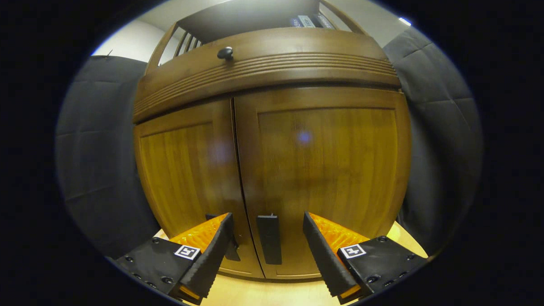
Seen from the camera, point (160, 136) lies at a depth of 215 millimetres.
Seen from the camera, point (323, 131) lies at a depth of 179 millimetres.
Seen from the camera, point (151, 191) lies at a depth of 243 millimetres.
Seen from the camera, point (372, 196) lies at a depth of 178 millimetres.
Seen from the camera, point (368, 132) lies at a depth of 168 millimetres.
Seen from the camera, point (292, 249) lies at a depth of 216 millimetres.
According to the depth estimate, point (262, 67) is 179 millimetres from the camera.
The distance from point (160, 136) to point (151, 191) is 160 millimetres.
